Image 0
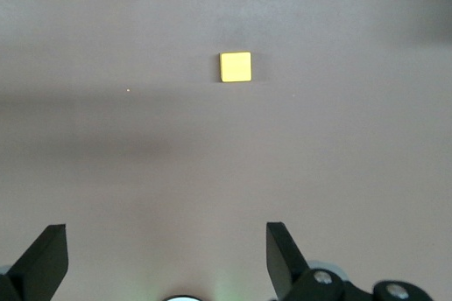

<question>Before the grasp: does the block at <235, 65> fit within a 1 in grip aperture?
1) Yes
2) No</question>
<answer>2</answer>
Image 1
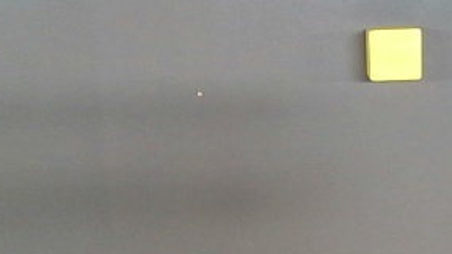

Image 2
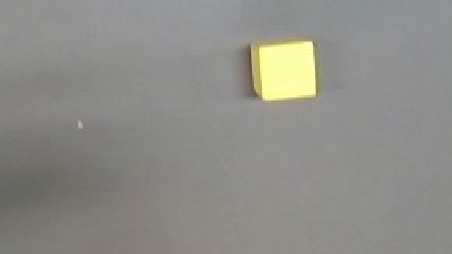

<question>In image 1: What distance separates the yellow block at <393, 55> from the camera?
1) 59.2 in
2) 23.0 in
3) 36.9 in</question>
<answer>2</answer>
